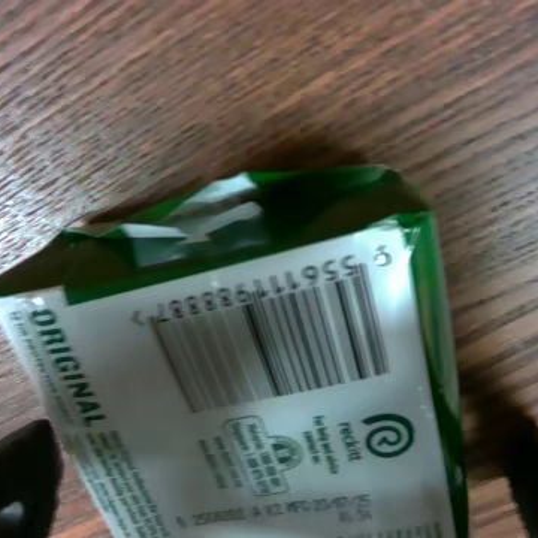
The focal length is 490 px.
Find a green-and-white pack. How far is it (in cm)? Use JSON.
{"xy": [226, 322], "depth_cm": 5.6}
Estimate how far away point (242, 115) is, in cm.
7.2
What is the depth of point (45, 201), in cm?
7.9
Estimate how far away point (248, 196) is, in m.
0.068
